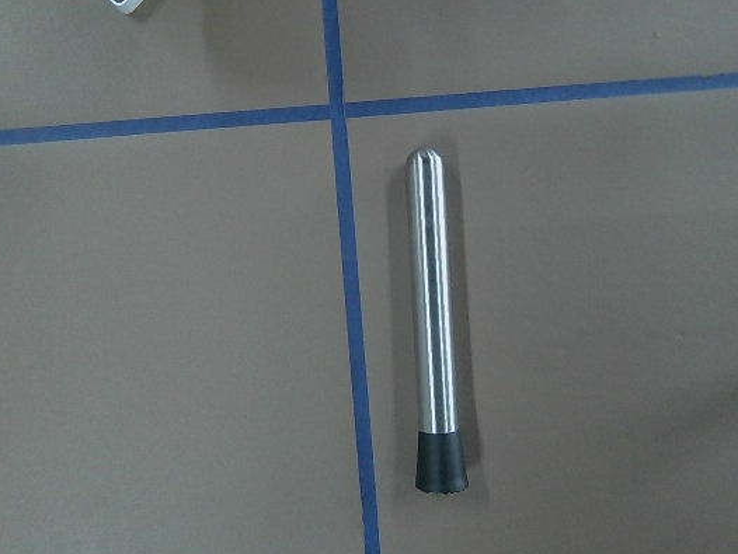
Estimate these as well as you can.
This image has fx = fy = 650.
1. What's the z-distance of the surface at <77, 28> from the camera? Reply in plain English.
The range from the camera to the surface at <77, 28> is 16.1 inches.
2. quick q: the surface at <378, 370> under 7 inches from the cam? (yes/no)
no
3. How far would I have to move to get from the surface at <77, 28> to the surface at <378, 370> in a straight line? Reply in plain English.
The 3D distance between the surface at <77, 28> and the surface at <378, 370> comes to 11.3 inches.
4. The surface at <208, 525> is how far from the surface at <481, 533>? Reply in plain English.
The real-world distance between the surface at <481, 533> and the surface at <208, 525> is approximately 6.8 inches.
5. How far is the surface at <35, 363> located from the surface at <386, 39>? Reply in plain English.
Taking depth into account, the surface at <35, 363> and the surface at <386, 39> are 11.9 inches apart.
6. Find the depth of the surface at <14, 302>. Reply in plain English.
Seen from the camera, the surface at <14, 302> lies at a depth of 16.1 inches.
